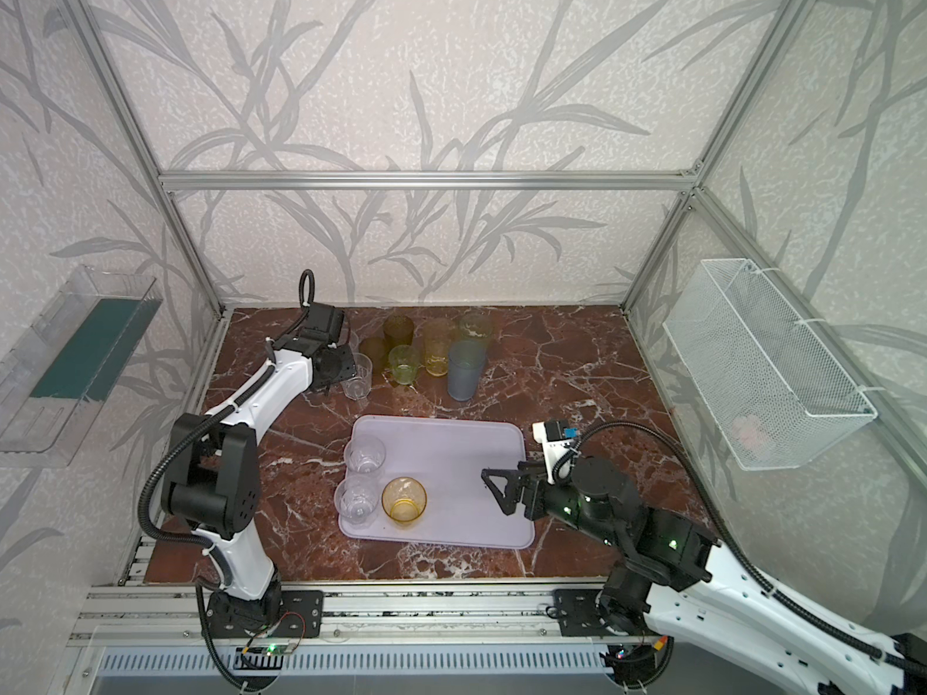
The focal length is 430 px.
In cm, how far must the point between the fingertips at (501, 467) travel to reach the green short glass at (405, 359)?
41.5
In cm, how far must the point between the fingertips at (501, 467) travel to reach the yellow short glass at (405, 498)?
23.7
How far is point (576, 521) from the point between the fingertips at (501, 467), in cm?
15.3
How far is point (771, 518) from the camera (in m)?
0.801
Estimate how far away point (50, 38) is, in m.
0.701
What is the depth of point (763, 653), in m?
0.534
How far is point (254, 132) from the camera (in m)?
0.905
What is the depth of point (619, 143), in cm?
93.1
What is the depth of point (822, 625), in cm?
45.4
